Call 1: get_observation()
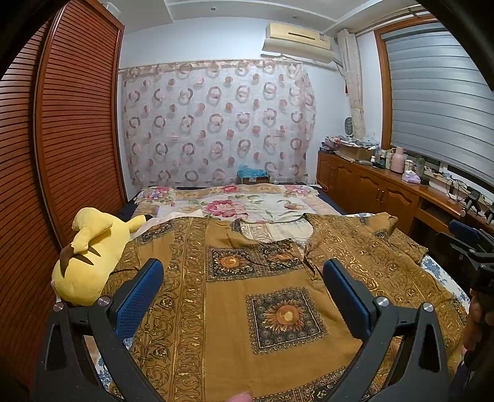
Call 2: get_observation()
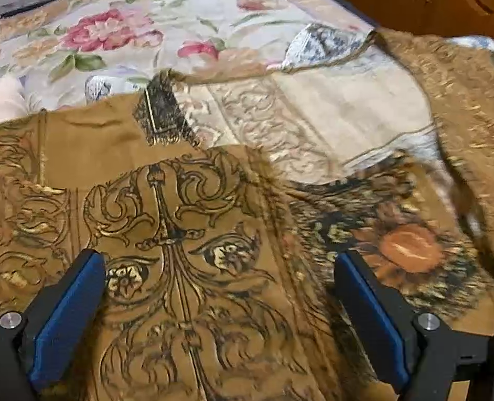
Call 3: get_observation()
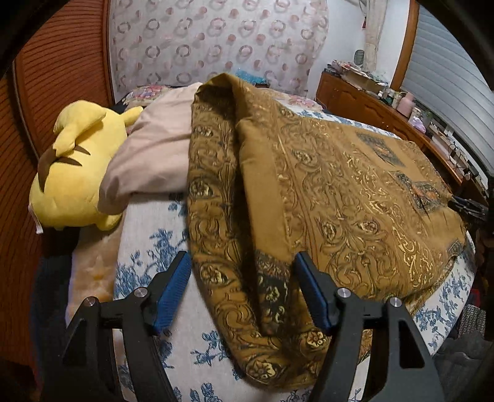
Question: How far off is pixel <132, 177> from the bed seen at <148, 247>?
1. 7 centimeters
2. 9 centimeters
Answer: 1

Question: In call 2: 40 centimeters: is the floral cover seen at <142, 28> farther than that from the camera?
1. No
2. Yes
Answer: 2

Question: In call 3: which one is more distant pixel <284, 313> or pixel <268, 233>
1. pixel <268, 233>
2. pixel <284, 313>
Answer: 1

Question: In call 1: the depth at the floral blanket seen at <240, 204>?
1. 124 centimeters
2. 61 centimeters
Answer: 1

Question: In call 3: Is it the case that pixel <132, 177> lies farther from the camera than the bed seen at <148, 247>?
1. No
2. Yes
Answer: 2

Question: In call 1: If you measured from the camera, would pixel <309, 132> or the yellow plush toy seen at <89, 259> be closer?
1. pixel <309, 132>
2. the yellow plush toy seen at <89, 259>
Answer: 2

